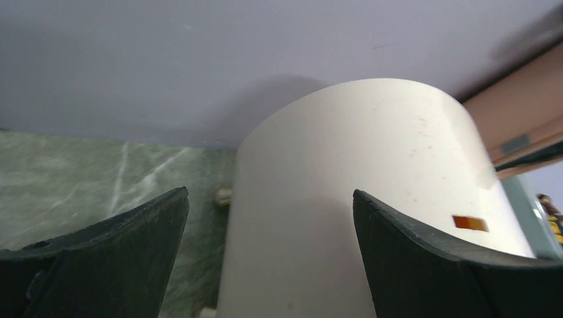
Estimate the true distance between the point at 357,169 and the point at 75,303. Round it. 0.14 m
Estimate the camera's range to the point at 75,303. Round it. 0.07 m
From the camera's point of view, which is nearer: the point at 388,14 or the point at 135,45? The point at 135,45
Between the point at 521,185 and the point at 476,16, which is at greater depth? The point at 521,185
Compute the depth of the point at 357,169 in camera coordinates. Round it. 0.17 m
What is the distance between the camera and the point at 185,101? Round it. 0.27 m
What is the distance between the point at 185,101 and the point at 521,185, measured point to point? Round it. 0.83 m
